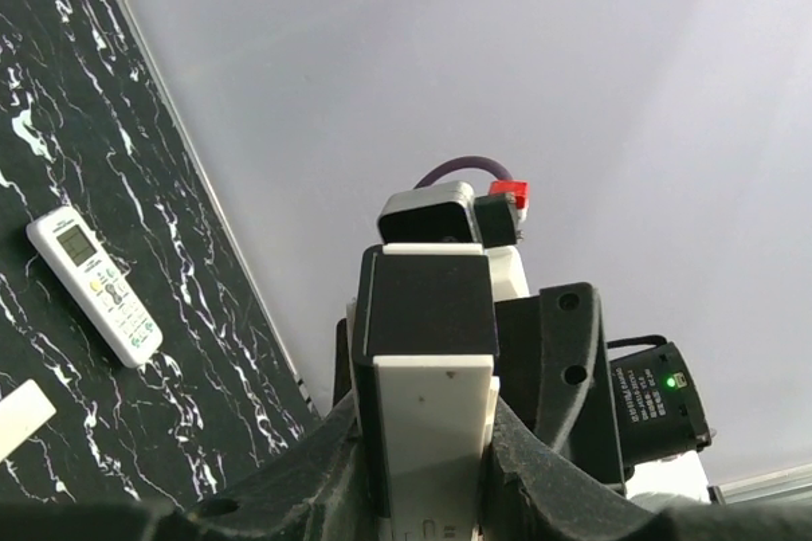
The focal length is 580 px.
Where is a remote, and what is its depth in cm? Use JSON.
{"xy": [61, 235], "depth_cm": 42.7}
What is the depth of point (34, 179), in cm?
44.5
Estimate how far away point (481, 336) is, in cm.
9.2
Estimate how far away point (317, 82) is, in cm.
71.8
